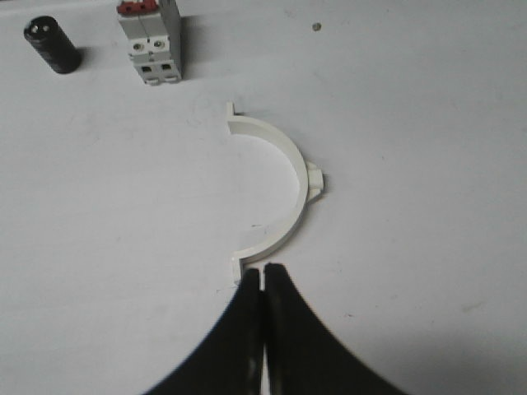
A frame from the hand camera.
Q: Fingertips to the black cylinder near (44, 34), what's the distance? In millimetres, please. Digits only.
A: 344
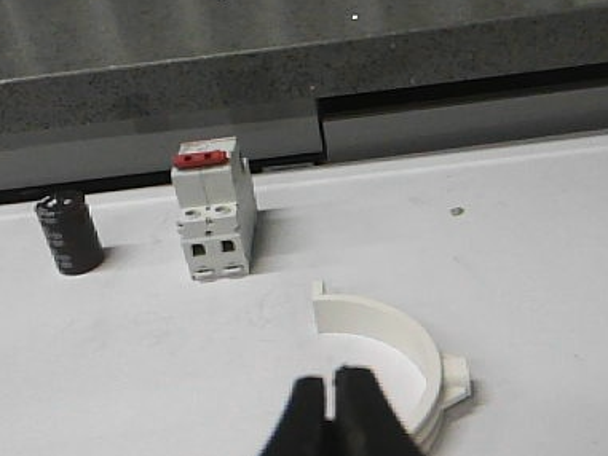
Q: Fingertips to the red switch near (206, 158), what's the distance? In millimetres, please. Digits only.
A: 353
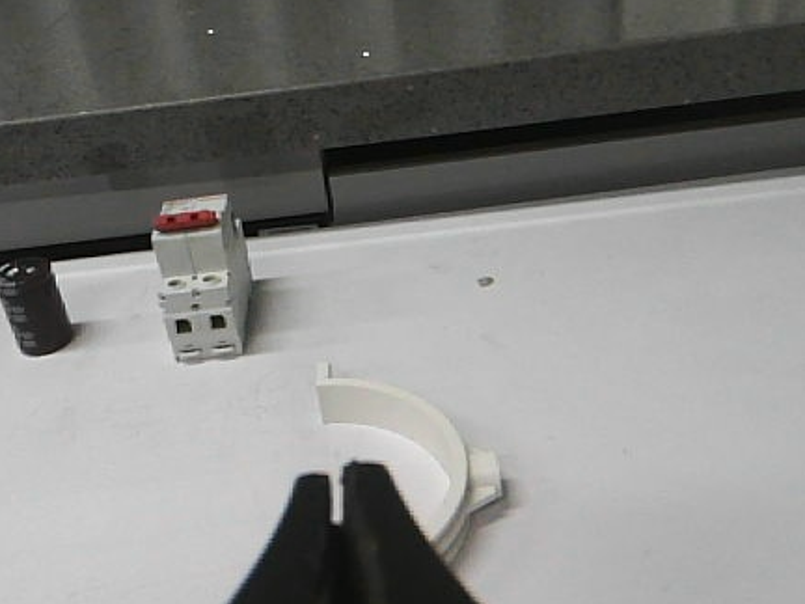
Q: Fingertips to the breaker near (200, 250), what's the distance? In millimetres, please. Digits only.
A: 350
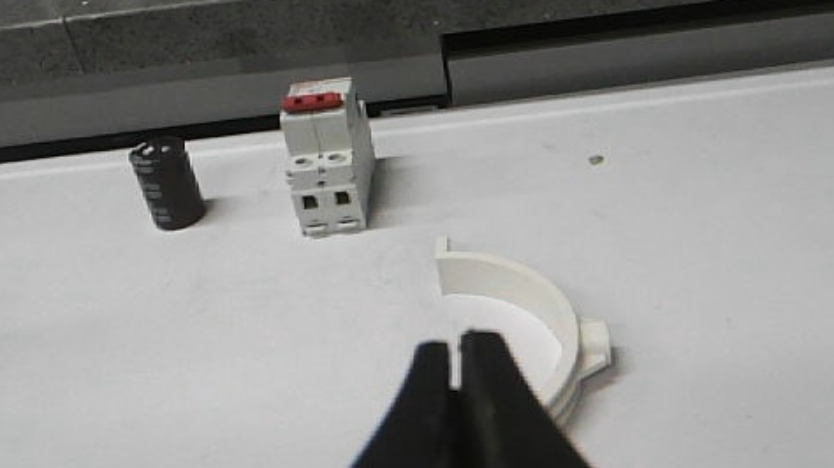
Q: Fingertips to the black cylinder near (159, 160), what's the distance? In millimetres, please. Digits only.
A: 398
